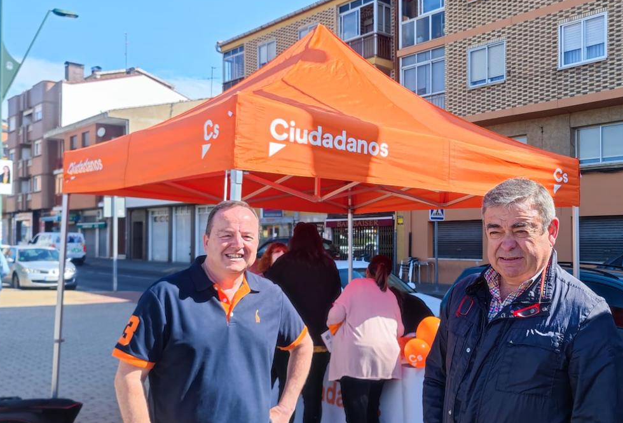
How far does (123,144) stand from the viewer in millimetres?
4670

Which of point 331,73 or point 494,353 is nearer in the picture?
point 494,353

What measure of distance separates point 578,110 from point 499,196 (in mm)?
18144

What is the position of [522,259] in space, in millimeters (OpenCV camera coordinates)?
(719, 165, 2069)

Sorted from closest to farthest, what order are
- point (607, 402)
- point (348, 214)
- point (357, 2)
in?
point (607, 402) → point (348, 214) → point (357, 2)

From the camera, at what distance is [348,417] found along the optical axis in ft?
13.5

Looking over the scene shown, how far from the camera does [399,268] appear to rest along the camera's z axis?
79.1ft

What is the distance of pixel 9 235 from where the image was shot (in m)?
56.9

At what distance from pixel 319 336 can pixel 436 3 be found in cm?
2087

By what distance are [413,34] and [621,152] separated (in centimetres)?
945

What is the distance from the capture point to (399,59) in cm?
2420

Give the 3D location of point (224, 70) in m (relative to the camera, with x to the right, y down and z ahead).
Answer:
(-4.69, -7.58, 32.98)

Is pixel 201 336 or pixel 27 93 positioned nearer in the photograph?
pixel 201 336

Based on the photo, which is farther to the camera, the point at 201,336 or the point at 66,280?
the point at 66,280

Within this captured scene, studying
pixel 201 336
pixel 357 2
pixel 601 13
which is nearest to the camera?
pixel 201 336

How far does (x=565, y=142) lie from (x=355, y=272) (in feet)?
40.2

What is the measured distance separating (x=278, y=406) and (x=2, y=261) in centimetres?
735

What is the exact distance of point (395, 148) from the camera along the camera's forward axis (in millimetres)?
4203

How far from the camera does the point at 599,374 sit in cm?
183

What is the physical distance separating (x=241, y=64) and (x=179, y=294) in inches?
1205

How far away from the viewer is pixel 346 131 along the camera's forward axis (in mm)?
3936

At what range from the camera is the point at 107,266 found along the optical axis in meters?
35.2

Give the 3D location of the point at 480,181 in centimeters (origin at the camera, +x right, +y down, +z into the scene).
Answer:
(128, -23, 464)
